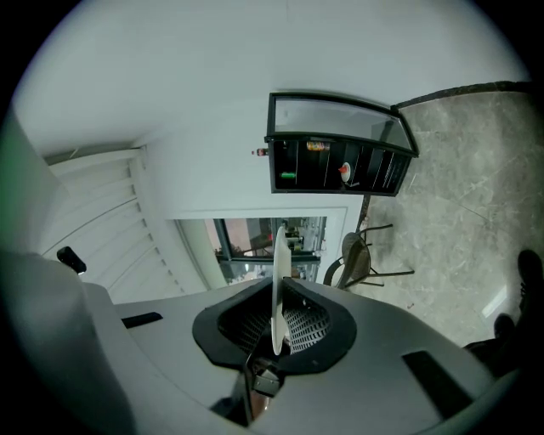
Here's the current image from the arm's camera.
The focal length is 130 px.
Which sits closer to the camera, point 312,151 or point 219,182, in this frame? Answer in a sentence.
Point 312,151 is closest.
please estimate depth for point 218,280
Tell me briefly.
Estimated at 214.0cm.
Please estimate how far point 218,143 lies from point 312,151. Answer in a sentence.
The distance is about 81.6cm.
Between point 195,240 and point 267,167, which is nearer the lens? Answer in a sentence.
It looks like point 267,167 is nearer.
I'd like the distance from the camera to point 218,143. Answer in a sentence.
The camera is 100.3cm from point 218,143.
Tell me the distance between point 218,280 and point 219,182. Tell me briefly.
~189.6cm
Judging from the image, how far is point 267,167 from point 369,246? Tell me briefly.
134.6cm
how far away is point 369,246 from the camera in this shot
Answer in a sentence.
The camera is 122.3cm from point 369,246.
